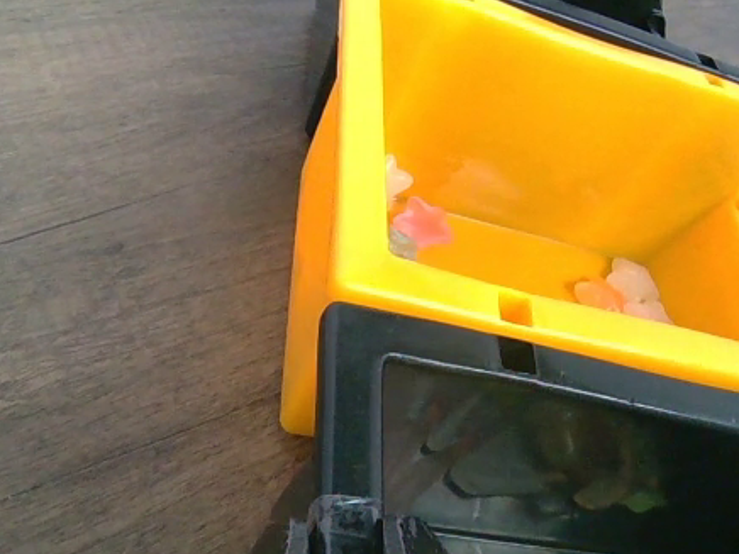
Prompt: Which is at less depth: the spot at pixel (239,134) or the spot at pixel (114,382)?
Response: That would be the spot at pixel (114,382).

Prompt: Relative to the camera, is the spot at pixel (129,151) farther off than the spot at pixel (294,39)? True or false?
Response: False.

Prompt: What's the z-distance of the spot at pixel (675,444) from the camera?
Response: I'd estimate 130 mm.

